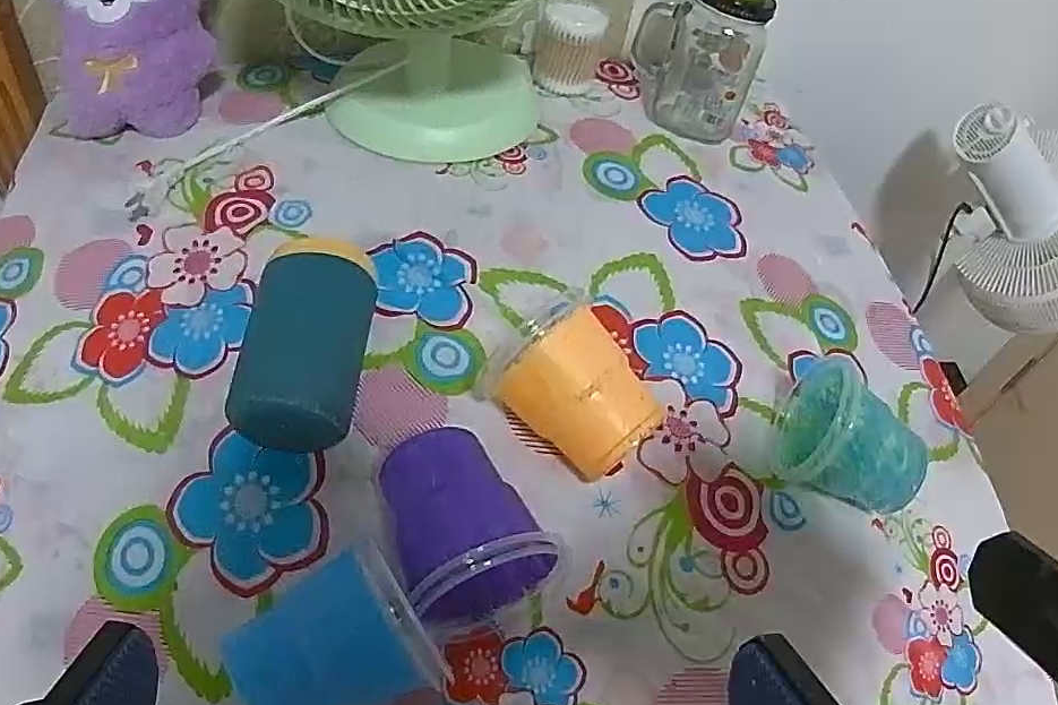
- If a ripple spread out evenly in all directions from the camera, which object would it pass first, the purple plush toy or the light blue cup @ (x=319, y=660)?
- the light blue cup
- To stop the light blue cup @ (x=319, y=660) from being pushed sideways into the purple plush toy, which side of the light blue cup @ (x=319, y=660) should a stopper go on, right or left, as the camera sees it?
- left
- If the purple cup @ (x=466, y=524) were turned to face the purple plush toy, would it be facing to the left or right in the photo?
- left
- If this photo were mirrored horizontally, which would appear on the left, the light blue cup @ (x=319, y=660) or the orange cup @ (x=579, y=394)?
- the orange cup
